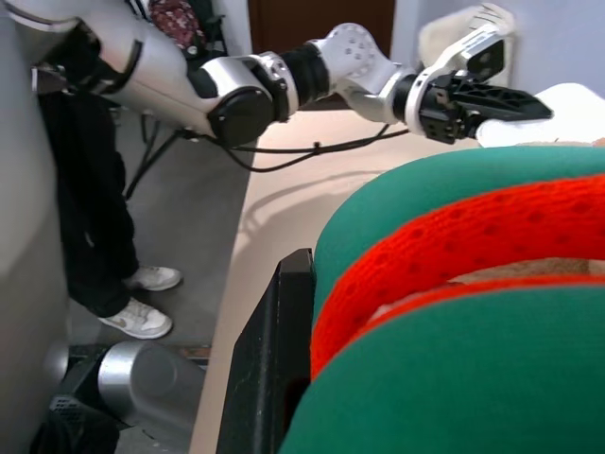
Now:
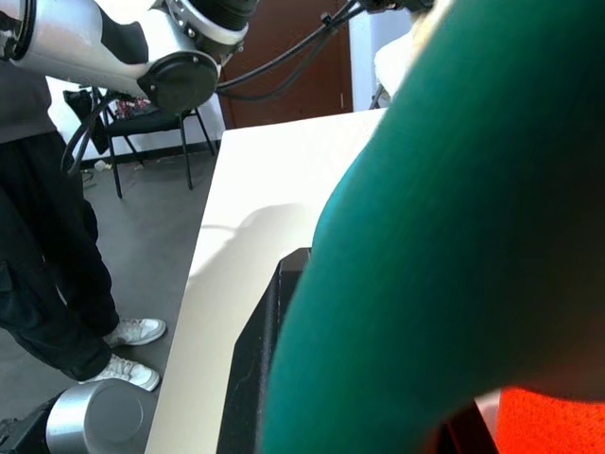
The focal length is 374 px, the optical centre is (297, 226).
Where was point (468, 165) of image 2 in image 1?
moved
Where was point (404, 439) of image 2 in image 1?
on the gripper
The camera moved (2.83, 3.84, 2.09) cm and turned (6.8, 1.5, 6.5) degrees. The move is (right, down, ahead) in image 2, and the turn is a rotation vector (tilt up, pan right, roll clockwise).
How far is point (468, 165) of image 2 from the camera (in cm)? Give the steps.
Same point in image 1: it moved, so can't triangulate
Depth ≈ 5.1 cm
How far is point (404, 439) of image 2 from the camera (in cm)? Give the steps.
Same point in image 1: it moves with the camera, so can't triangulate
Depth ≈ 6.5 cm
